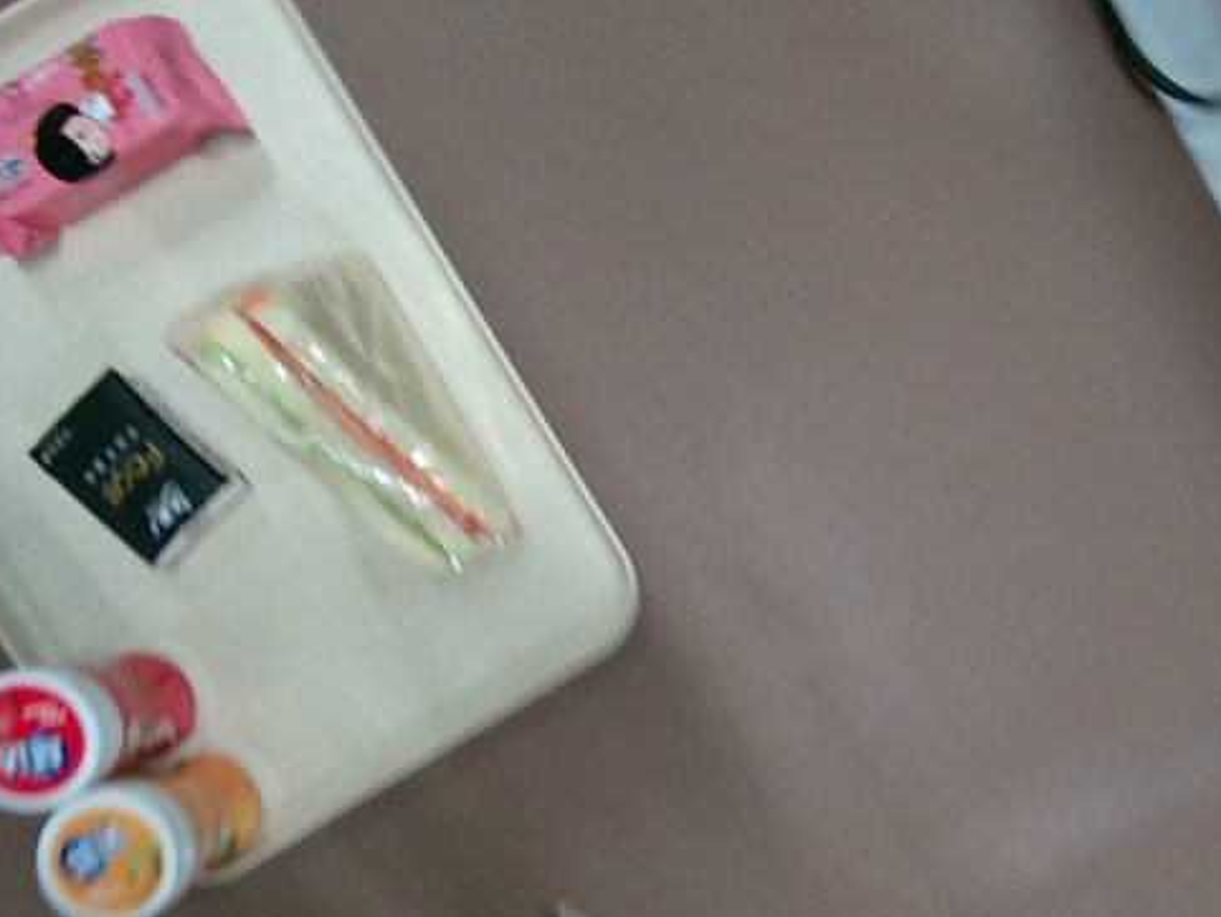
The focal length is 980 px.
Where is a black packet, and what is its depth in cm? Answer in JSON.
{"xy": [117, 452], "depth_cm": 42.0}
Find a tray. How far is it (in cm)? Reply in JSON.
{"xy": [348, 662], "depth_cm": 45.8}
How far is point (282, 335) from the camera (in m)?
0.406
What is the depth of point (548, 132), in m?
0.449
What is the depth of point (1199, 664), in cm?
47.7
